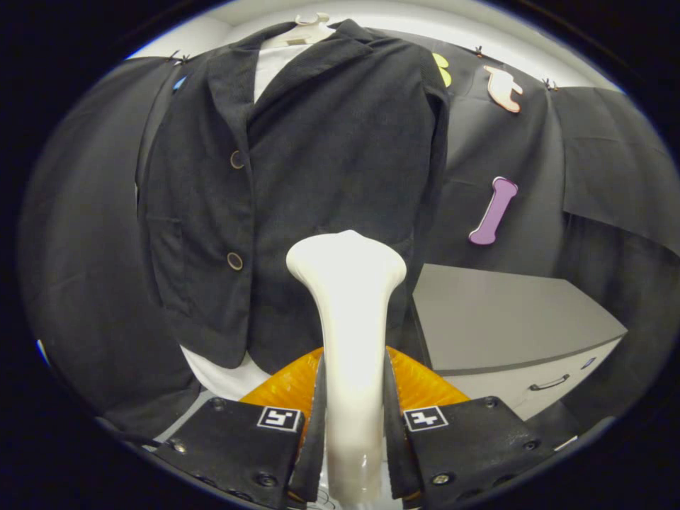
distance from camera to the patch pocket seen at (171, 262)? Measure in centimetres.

The camera is 24.3 centimetres from the patch pocket seen at (171, 262).

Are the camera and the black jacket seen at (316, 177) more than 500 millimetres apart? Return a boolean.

False

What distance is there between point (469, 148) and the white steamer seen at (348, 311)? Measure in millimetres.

730 millimetres

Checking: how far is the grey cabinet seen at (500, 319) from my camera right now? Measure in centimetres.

Looks like 28.2 centimetres.

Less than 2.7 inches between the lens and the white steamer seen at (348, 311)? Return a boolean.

False

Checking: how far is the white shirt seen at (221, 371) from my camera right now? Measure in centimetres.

It's roughly 29.2 centimetres from the lens.

